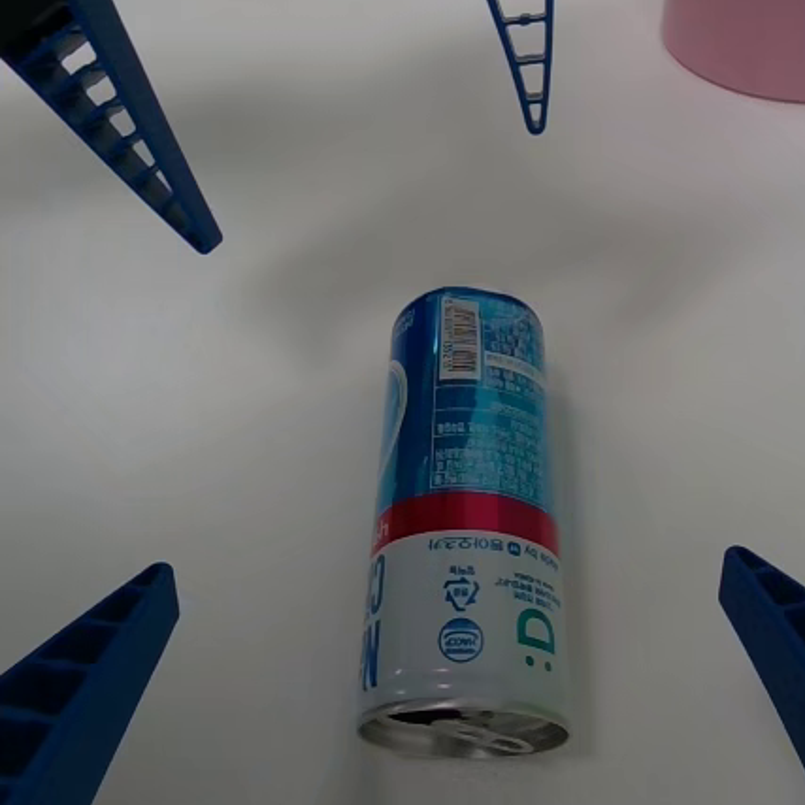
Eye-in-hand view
Operator: Could you tell me whether the can at (462,607) would fit into a gap 0.023 meters wide? Answer yes or no.
Robot: No
Operator: Length of the can at (462,607)? Round it.
Robot: Around 0.13 meters
